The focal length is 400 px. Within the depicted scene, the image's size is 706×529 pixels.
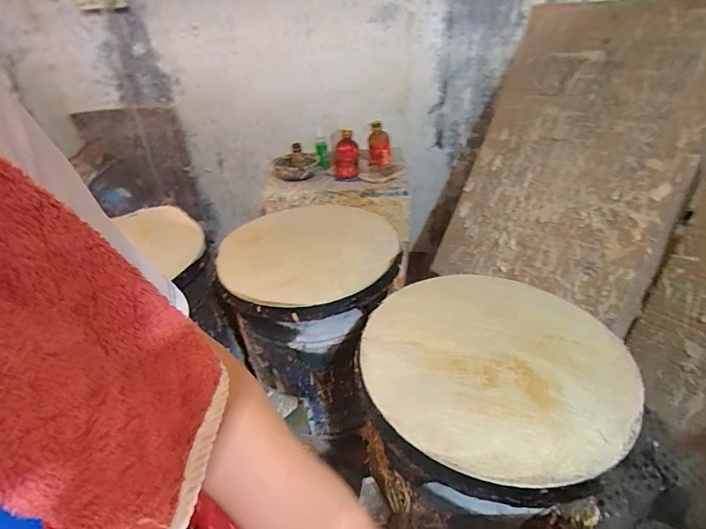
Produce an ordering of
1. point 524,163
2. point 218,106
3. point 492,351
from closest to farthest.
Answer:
point 492,351, point 524,163, point 218,106

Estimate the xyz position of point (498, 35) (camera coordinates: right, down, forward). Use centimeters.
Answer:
(49.2, -77.4, 135.3)

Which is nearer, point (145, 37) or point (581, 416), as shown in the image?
point (581, 416)

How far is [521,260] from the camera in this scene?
1.242 m

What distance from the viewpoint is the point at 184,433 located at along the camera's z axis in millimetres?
225

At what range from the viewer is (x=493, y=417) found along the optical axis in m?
0.508

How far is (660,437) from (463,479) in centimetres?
73.0

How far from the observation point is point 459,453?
47.4 centimetres

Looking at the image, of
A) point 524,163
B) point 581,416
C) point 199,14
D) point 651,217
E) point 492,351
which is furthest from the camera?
point 199,14

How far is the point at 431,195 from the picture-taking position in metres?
1.759

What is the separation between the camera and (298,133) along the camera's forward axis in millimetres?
1635

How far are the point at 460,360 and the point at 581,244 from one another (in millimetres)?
715

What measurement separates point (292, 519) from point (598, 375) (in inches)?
19.15

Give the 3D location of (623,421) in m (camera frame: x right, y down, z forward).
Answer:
(0.333, 0.193, 0.493)

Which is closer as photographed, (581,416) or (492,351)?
(581,416)

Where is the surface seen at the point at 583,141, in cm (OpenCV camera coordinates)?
(64.7, -34.8, 112.5)

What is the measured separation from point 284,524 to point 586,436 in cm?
40.4

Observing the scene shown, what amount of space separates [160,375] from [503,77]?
1.592 metres

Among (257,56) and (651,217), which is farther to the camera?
(257,56)

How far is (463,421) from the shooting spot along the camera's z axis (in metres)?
0.505

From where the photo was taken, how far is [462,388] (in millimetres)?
542

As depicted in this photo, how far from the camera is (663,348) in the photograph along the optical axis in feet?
3.719

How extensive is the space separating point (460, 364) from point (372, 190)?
0.674 metres
